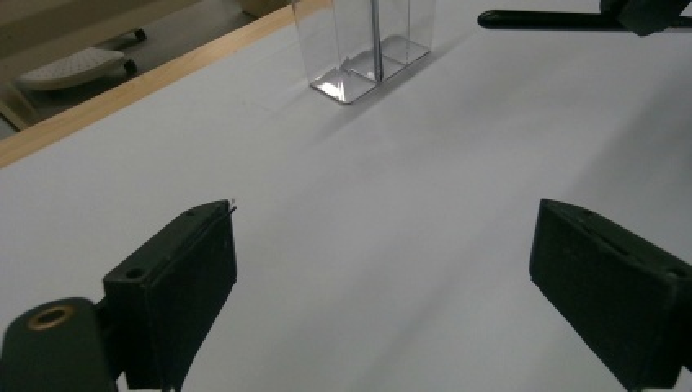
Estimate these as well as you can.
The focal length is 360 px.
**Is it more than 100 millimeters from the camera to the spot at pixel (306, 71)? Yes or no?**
yes

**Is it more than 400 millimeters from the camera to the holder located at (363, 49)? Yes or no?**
no

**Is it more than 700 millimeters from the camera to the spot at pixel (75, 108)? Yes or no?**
no

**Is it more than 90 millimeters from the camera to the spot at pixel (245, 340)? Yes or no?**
yes

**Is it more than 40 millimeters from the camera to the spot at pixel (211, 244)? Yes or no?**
yes

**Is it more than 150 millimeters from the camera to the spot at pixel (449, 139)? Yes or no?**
yes

